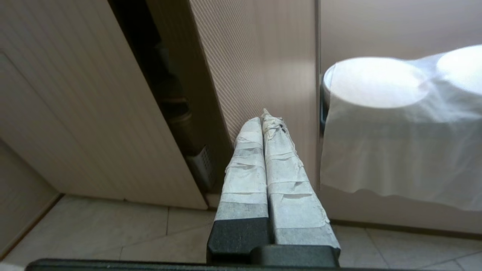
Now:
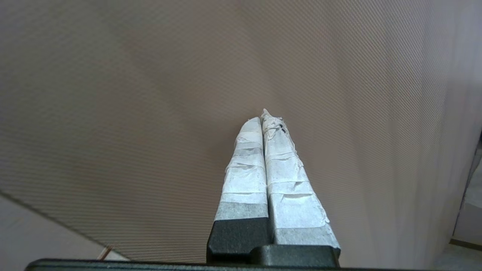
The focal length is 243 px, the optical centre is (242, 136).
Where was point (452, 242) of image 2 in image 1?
hidden
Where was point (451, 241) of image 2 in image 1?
hidden
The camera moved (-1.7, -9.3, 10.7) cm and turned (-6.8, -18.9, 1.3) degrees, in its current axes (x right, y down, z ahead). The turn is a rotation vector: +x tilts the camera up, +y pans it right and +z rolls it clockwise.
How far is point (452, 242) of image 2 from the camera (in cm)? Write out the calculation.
In image 1: hidden, so can't triangulate
Depth ≈ 65.9 cm
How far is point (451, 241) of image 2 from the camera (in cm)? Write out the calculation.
In image 1: hidden, so can't triangulate
Depth ≈ 65.1 cm
